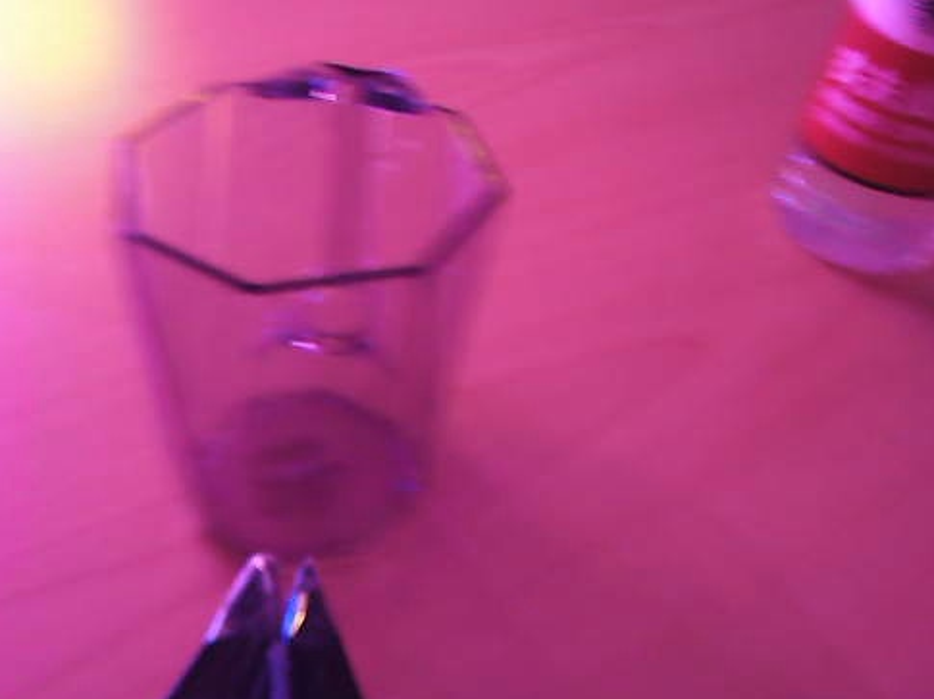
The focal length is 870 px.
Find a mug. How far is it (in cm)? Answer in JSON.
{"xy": [307, 324], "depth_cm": 15.8}
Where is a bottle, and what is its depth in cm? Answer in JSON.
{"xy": [894, 93], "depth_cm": 28.6}
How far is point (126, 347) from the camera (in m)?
0.28
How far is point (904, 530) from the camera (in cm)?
23.5
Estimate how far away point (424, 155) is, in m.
0.20
